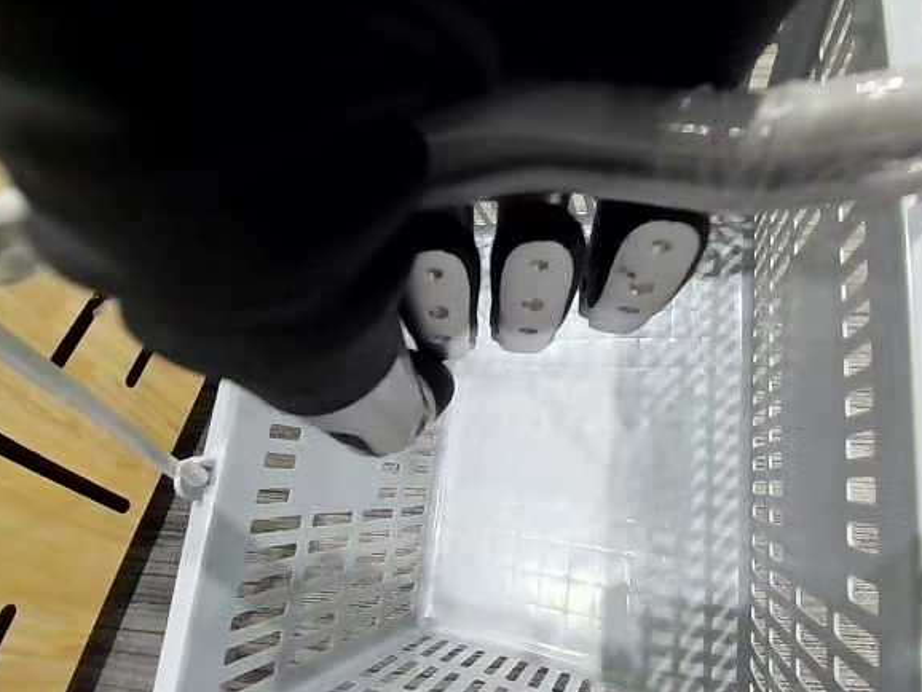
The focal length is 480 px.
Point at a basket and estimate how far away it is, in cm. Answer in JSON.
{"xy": [651, 528], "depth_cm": 30.7}
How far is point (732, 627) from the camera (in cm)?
27.7
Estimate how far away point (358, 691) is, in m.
0.25
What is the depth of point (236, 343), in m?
0.07
